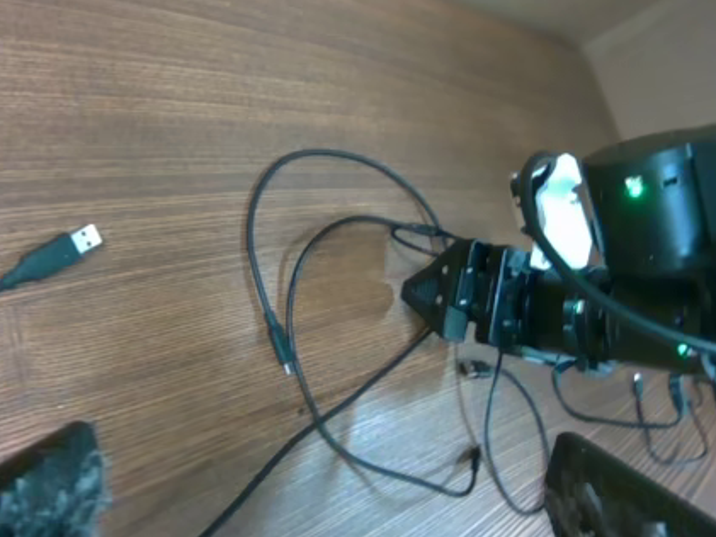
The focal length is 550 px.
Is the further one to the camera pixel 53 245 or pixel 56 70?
pixel 56 70

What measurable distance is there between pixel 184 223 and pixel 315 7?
26.2 cm

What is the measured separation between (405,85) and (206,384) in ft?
1.178

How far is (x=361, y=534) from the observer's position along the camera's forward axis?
347 millimetres

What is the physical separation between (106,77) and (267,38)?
5.80 inches

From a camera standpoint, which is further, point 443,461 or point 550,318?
point 443,461

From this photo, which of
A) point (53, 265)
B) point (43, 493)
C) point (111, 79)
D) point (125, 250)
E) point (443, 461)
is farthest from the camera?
point (443, 461)

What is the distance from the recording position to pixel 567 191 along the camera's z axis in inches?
14.26

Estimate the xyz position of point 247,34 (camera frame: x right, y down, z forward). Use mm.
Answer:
(-85, -179, 413)

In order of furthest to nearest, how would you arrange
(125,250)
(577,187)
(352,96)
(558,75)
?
(558,75) > (352,96) > (577,187) > (125,250)

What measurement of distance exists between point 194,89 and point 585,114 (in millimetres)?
673

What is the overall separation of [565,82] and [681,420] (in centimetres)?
49.5

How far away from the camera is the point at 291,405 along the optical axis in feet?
1.122

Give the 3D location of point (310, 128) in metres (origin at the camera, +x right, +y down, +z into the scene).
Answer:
(-0.038, -0.110, 0.428)

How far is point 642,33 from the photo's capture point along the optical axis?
2.939 ft

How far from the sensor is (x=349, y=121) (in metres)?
0.464

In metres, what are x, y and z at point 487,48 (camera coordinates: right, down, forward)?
(0.159, -0.273, 0.684)

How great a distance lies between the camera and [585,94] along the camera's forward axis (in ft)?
2.867

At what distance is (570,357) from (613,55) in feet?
2.540

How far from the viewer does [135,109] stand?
329 mm

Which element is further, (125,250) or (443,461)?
(443,461)

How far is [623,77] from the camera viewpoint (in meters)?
0.921

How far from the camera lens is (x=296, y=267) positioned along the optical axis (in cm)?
37.7
